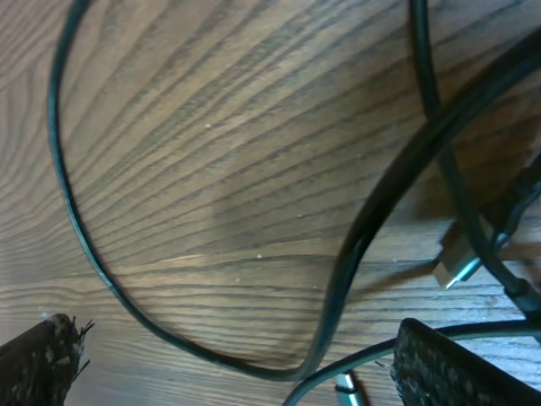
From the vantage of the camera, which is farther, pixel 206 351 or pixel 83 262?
pixel 83 262

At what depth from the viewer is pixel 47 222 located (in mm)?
232

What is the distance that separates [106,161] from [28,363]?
13.3cm

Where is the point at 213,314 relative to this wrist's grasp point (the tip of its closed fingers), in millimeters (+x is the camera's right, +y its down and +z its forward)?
(-22, 23, 92)

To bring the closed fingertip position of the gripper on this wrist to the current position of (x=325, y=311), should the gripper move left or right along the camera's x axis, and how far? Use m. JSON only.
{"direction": "right", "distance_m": 0.029}

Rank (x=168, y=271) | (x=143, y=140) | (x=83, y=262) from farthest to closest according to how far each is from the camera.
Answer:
1. (x=83, y=262)
2. (x=168, y=271)
3. (x=143, y=140)

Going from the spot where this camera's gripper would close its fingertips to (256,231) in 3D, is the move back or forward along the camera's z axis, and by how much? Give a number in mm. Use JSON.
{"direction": "forward", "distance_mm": 60}

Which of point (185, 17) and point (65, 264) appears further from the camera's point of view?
point (65, 264)

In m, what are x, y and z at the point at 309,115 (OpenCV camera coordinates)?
(0.013, -0.030, 0.126)

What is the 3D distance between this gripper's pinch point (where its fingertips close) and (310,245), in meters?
0.06

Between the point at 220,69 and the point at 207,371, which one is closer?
the point at 220,69

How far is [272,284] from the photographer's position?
16.1 cm

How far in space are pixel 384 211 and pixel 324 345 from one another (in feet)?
0.22

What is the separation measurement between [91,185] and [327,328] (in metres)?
0.14

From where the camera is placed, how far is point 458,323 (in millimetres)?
129

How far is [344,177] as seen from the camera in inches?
5.07

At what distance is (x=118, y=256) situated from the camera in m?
0.21

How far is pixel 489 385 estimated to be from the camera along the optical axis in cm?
6.6

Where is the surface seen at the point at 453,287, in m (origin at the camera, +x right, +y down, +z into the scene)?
(0.060, 0.028, 0.125)

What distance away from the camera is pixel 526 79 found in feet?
0.32

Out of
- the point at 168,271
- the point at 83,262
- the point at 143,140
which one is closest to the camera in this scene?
the point at 143,140

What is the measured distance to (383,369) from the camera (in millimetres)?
151

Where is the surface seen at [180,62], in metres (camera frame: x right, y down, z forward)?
(-0.036, -0.056, 0.142)

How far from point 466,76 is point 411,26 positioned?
20mm

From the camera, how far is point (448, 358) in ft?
0.25

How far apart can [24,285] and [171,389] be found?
0.16 metres

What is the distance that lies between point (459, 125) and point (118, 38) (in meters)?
0.14
